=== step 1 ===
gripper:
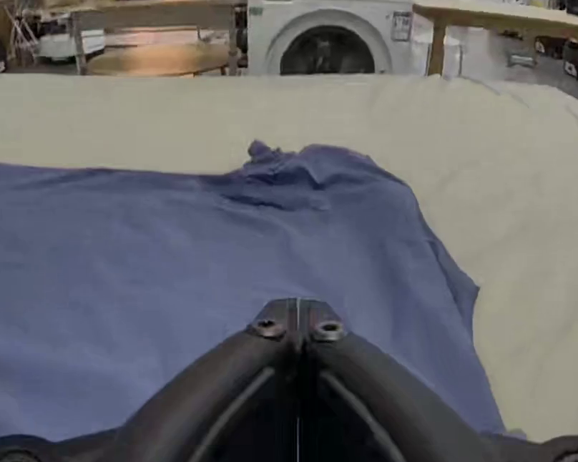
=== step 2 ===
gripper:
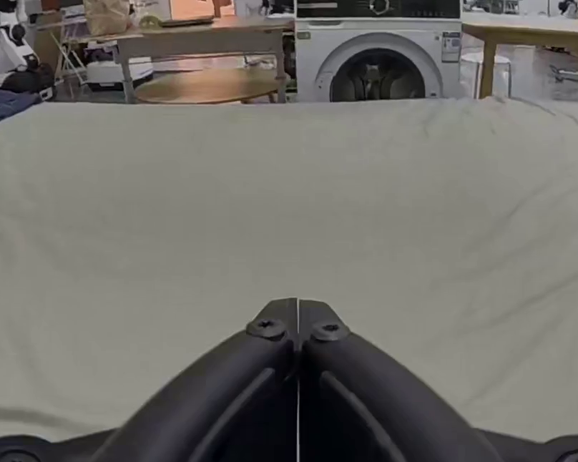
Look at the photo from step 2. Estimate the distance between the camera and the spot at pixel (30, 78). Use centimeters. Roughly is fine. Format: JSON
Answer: {"answer_cm": 306}
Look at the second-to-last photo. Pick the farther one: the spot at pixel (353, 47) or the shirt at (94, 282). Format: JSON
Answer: {"answer": "spot at pixel (353, 47)"}
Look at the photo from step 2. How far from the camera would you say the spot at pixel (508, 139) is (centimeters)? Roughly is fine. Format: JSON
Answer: {"answer_cm": 67}
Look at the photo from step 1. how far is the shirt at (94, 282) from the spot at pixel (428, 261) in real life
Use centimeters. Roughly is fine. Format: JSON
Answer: {"answer_cm": 30}
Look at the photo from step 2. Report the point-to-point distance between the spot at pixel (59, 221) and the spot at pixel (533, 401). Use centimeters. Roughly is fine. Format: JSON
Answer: {"answer_cm": 56}
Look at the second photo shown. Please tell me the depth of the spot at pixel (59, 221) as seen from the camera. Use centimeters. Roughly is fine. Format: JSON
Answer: {"answer_cm": 50}
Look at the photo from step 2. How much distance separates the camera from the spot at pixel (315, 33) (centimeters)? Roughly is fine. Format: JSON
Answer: {"answer_cm": 125}
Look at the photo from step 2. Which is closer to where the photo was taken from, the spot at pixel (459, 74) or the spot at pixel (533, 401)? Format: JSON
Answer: {"answer": "spot at pixel (533, 401)"}
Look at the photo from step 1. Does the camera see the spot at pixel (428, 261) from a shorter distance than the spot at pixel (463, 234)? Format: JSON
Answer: {"answer": true}
